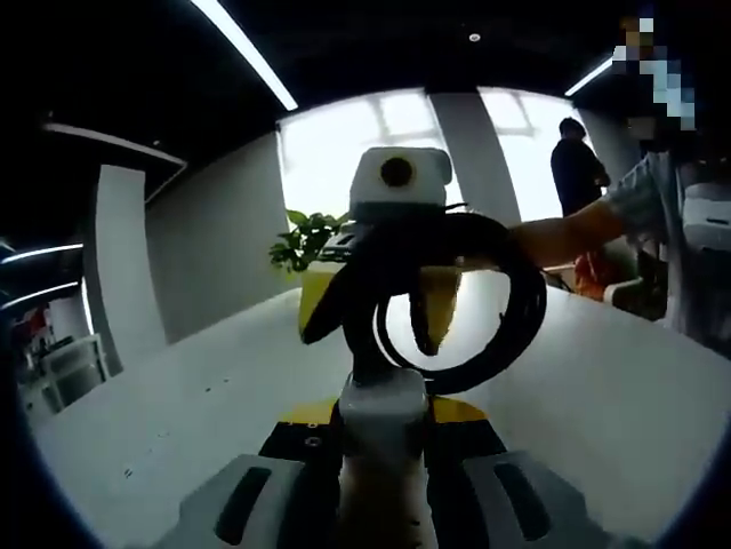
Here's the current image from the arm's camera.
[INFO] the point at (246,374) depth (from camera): 0.324 m.
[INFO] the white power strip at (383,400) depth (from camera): 0.090 m.
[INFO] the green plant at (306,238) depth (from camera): 0.851 m.
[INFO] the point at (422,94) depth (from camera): 2.001 m.
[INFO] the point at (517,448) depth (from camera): 0.110 m.
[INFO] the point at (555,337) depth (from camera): 0.223 m.
